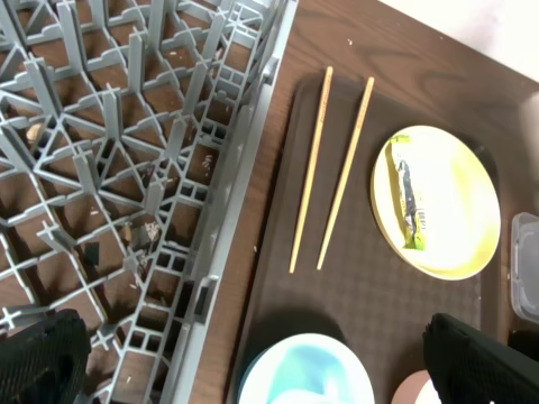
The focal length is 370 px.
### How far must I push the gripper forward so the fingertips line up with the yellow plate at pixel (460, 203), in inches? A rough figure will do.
About 13 inches.

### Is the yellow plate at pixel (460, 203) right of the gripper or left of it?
Right.

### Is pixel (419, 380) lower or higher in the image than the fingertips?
Lower.

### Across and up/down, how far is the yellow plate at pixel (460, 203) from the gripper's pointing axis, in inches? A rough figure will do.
Right 10 inches, down 5 inches.

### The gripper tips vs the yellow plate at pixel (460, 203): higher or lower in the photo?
Lower.

